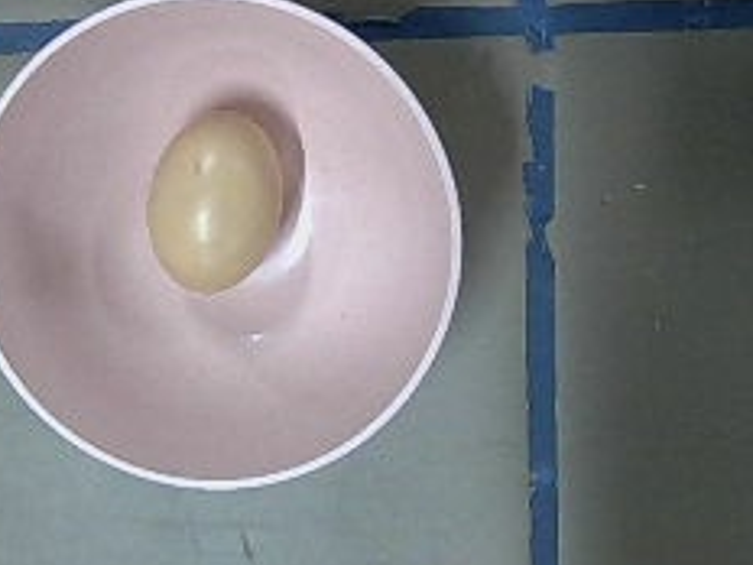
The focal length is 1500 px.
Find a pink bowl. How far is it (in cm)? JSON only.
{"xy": [232, 388], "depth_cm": 50.3}
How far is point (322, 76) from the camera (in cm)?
47.7
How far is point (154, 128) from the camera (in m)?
0.50
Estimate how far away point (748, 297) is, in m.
0.51
